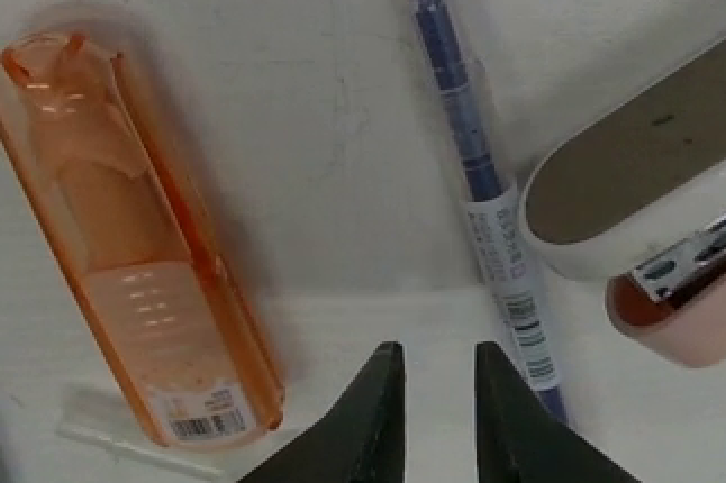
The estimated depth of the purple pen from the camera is 5.6 inches.
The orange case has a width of 1.0 inches.
